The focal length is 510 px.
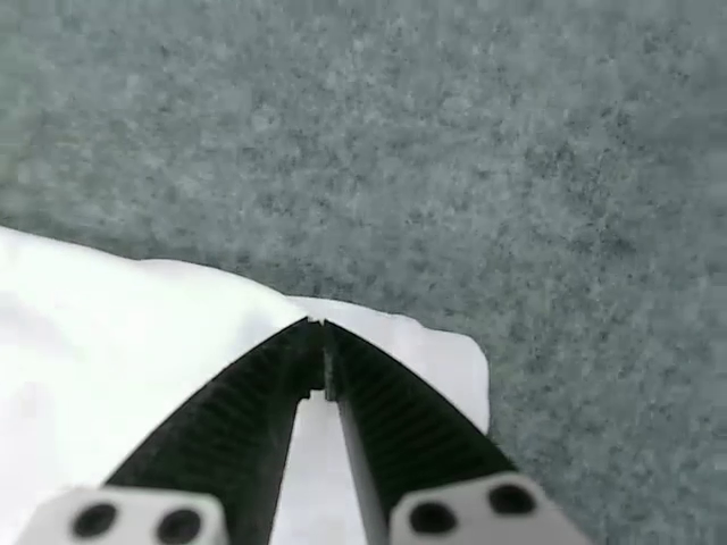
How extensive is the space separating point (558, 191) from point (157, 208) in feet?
0.371

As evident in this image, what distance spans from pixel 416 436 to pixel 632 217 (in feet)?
0.342

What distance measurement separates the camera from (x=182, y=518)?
0.073 m

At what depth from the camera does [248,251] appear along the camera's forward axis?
14.2 centimetres

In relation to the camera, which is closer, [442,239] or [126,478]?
[126,478]

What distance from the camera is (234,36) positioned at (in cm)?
14.1

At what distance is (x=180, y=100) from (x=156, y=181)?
23 mm

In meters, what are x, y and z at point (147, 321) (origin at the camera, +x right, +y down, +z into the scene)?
(-0.056, 0.015, 0.138)

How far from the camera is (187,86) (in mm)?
140

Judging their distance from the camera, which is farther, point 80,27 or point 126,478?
point 80,27

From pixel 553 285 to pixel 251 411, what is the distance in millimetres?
97

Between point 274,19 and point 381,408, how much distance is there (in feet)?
0.353

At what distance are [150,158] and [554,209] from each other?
0.115 metres

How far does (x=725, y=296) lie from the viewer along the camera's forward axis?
160 mm

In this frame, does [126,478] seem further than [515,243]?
No

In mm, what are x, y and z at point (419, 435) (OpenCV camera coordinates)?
(11, 30, 93)

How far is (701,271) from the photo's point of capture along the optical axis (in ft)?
0.520

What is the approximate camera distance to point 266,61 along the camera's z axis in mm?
142

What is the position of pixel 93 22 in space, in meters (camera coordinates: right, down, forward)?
(-0.070, -0.065, 0.138)

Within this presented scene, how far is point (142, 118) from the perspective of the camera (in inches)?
5.49

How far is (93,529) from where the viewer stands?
70mm
